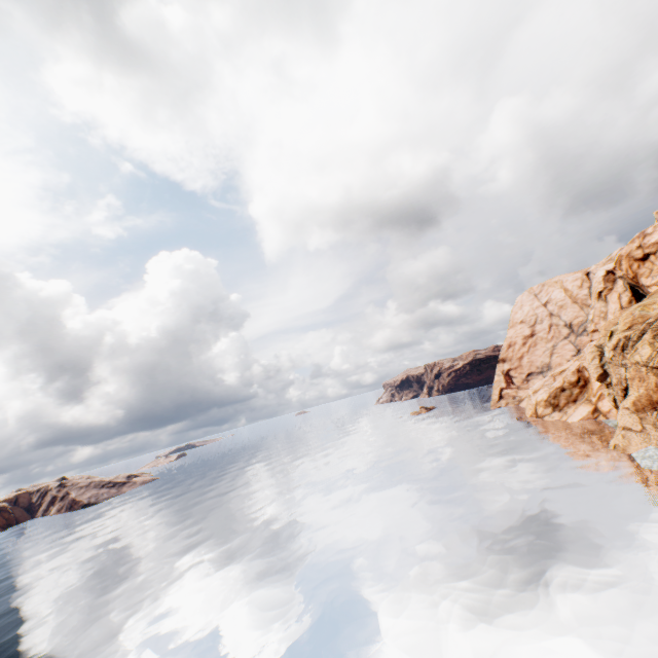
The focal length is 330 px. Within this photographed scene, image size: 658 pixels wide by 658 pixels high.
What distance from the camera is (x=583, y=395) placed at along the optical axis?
177ft

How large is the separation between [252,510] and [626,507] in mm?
46386

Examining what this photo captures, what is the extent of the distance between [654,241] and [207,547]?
76870mm

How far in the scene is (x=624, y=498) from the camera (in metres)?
27.0

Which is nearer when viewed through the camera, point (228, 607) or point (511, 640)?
point (511, 640)

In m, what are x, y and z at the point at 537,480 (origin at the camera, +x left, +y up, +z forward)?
(-21.89, -15.95, 34.59)

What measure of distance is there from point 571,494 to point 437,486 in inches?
566

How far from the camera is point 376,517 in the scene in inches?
1432

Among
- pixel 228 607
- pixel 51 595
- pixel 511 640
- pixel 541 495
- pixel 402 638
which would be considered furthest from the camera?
pixel 51 595

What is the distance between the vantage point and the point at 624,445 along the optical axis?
117 ft

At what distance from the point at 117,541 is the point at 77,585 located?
16.1 m

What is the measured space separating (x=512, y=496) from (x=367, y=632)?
20351mm

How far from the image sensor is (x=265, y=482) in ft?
227

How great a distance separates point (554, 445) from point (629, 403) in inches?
421

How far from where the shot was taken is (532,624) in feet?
57.3

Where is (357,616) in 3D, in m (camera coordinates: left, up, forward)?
(-1.87, -19.00, 21.75)

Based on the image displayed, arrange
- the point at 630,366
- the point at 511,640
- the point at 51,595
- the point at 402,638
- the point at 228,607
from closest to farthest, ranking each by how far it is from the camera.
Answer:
the point at 511,640 → the point at 402,638 → the point at 228,607 → the point at 630,366 → the point at 51,595

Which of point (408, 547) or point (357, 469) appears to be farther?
point (357, 469)

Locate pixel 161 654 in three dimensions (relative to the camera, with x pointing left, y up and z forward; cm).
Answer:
(1185, -2307, 2333)

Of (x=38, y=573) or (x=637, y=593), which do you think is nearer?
(x=637, y=593)

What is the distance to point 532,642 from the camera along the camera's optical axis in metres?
16.5

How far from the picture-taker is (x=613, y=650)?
15.0 m

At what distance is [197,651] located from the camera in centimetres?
2262
